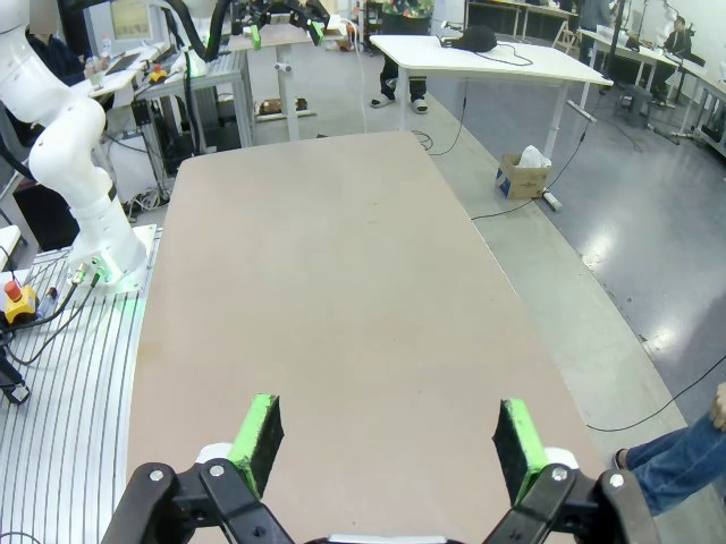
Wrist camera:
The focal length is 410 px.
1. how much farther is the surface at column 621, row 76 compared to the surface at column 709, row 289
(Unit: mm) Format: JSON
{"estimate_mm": 2095}
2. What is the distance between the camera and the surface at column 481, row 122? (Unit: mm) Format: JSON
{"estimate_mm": 3205}
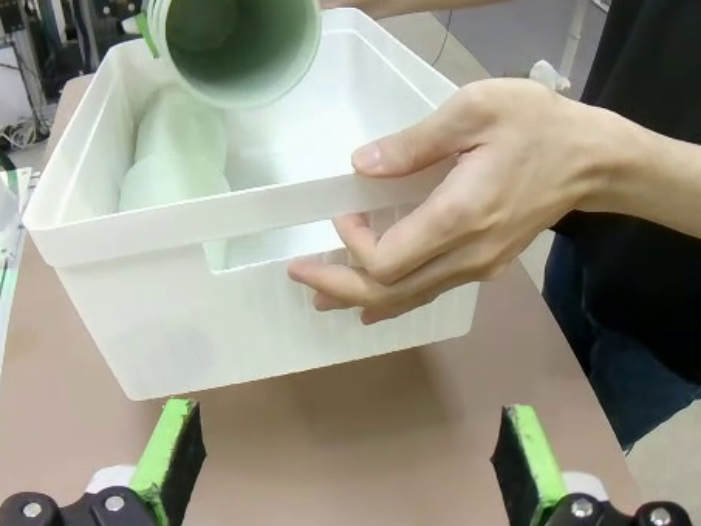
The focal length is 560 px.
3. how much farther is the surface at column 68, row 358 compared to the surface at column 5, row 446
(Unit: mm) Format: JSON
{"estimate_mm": 74}
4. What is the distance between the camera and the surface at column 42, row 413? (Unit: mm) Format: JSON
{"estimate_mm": 483}
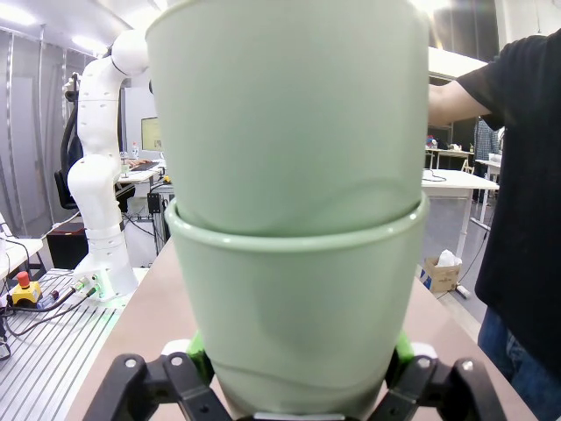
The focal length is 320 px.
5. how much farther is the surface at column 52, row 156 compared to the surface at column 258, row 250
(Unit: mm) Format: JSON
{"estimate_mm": 3251}
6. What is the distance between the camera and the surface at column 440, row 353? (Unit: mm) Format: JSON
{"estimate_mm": 416}
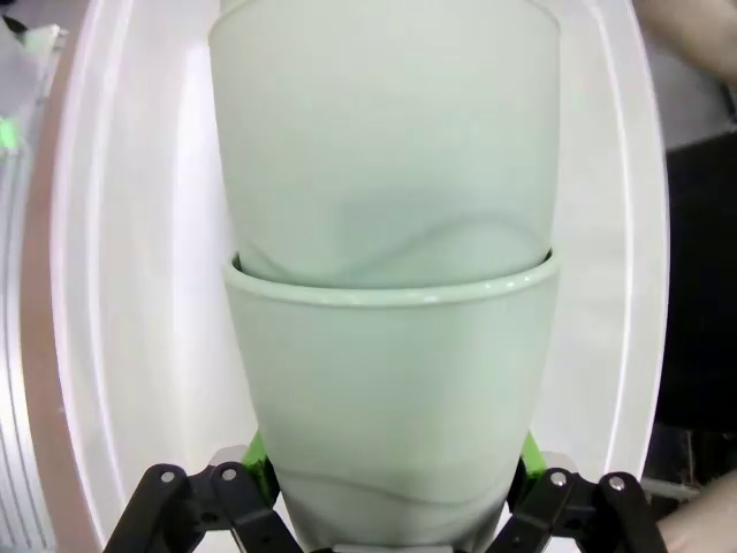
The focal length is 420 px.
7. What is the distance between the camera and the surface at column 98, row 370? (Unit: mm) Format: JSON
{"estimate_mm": 322}
